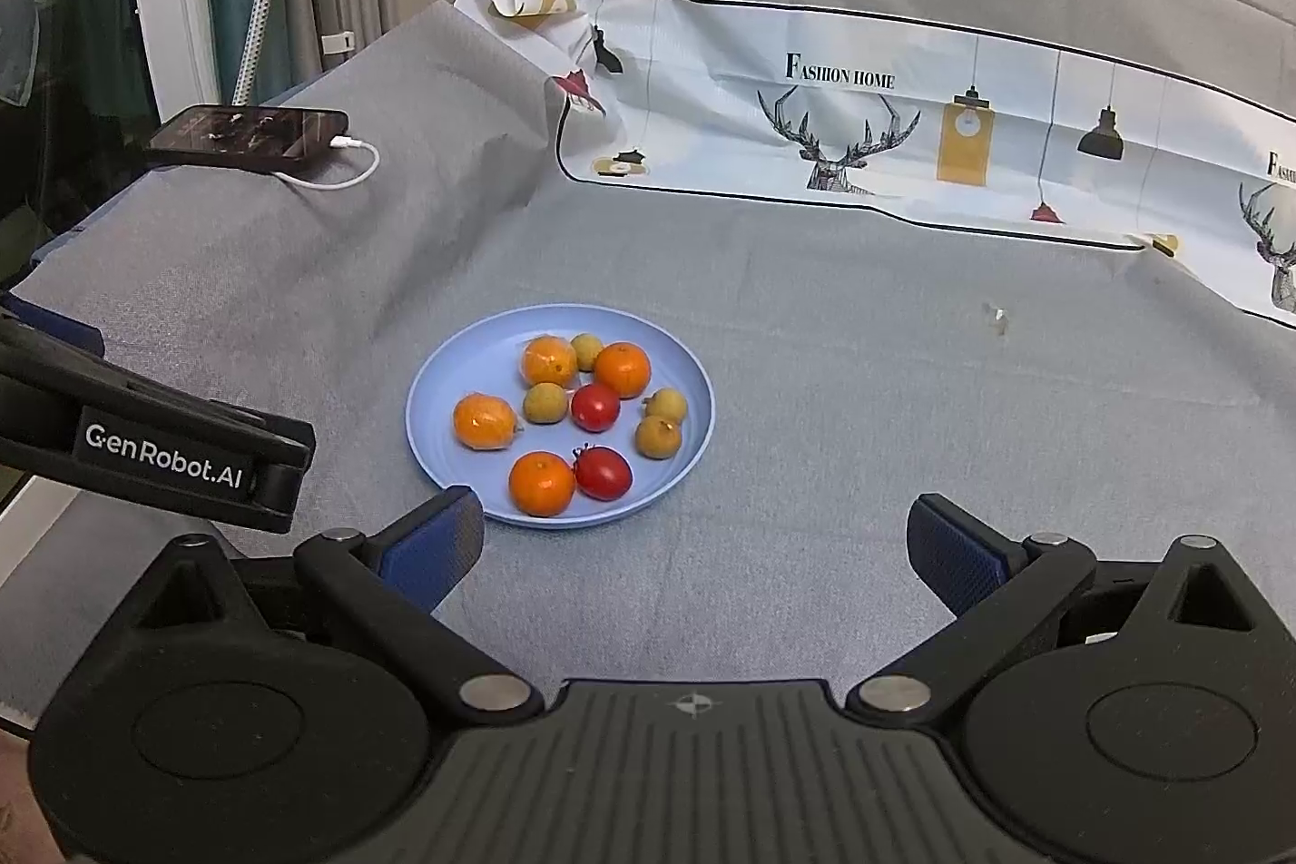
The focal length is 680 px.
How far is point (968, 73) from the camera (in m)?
0.684
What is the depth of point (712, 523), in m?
0.389
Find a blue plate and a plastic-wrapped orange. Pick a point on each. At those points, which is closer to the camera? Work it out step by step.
Blue plate: pixel (483, 356), depth ≈ 46.7 cm
Plastic-wrapped orange: pixel (483, 422), depth ≈ 39.8 cm
Depths: 39.8 < 46.7
Closer to the camera: plastic-wrapped orange
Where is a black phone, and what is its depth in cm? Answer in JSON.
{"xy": [260, 139], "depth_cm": 38.9}
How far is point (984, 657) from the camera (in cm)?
6.2
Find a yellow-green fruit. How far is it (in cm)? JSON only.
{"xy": [544, 406], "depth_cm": 42.5}
